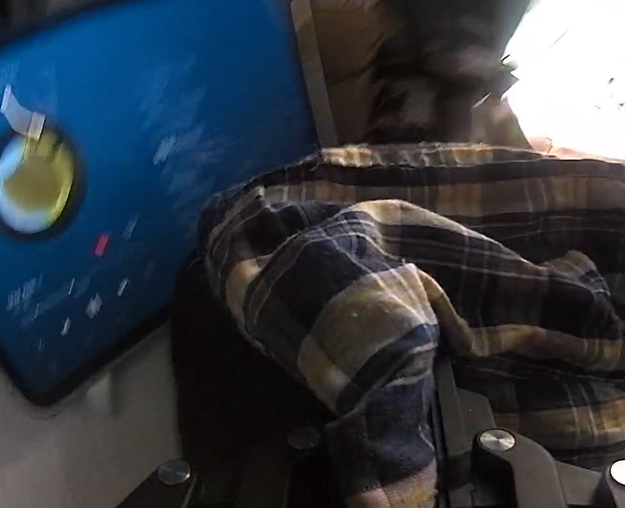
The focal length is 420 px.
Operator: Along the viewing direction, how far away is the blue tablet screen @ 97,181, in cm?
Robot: About 19.7 cm.
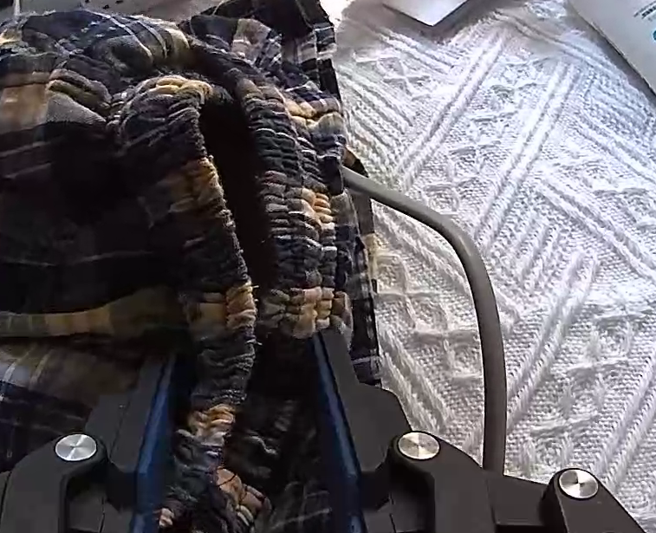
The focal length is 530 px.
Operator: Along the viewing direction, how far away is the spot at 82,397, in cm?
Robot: About 10.7 cm.
